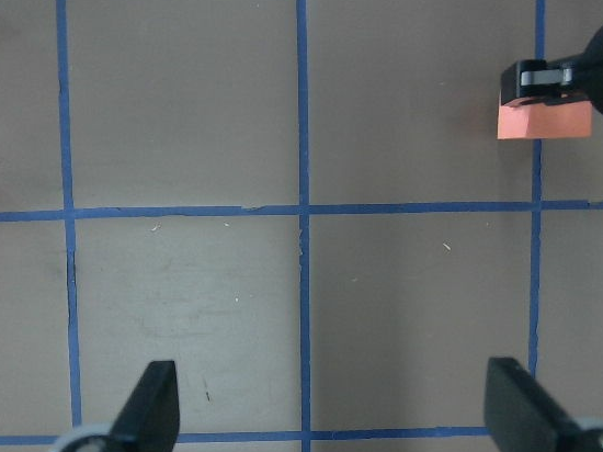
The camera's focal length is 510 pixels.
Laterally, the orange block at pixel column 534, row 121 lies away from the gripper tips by 0.19 meters to the right.
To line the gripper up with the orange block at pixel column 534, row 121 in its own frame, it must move 0.09 meters up.
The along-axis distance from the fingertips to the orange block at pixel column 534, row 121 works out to 0.32 meters.
